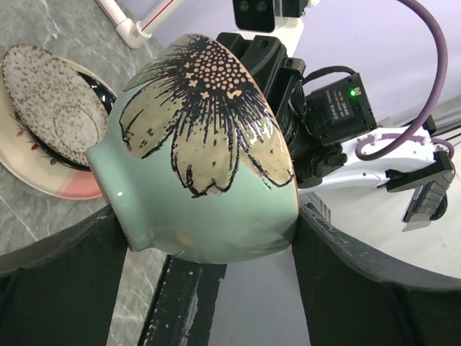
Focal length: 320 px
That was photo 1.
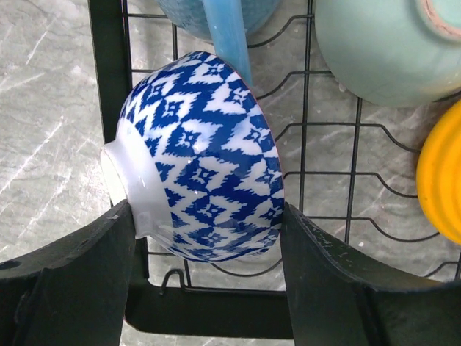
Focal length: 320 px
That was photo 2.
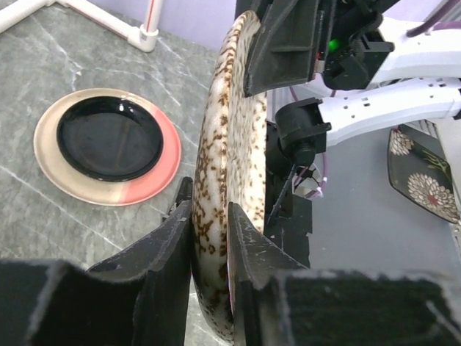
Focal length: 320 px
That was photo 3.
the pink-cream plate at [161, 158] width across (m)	0.209
